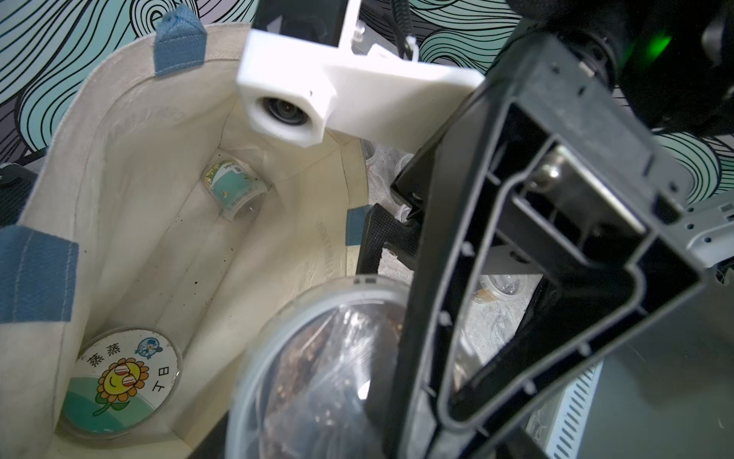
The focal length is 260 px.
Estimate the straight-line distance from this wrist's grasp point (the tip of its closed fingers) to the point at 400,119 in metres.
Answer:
0.095

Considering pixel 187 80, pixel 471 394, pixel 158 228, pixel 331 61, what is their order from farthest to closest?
pixel 158 228, pixel 187 80, pixel 331 61, pixel 471 394

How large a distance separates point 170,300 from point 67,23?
0.396m

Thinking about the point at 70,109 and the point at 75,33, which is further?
the point at 75,33

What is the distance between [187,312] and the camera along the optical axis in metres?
0.332

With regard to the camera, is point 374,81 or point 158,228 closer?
point 374,81

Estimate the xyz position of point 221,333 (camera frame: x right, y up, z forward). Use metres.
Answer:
(-0.180, -0.119, 0.329)

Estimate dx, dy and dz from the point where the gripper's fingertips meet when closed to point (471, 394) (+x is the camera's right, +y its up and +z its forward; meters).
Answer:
(0.027, 0.013, -0.031)

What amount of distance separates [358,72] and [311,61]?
1.6 centimetres

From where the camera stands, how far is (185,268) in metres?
0.354

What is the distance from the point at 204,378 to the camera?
306 millimetres

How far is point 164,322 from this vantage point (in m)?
0.323

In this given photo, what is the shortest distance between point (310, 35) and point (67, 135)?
0.151 metres

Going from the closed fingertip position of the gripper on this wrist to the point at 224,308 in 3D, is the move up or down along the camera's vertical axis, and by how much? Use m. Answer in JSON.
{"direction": "down", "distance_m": 0.041}

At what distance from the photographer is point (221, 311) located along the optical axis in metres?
0.339

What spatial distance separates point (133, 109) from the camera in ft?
0.594

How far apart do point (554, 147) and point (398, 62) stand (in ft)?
0.191

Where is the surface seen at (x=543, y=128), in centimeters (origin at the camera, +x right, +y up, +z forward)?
(3.8, 2.1, 5.4)

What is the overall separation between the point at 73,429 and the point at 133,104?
25.6 centimetres

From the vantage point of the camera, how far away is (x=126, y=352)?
25.8cm

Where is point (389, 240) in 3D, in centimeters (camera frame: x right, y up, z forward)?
(1.5, -0.3, 14.2)

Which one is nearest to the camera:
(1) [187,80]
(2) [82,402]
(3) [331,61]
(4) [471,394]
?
(4) [471,394]

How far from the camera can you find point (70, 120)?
0.461 feet

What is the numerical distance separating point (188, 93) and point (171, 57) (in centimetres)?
3.6

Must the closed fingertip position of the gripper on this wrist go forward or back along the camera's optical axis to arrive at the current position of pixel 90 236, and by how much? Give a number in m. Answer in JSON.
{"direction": "forward", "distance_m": 0.052}

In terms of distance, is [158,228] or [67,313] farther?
[158,228]

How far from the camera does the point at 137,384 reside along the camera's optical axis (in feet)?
0.828
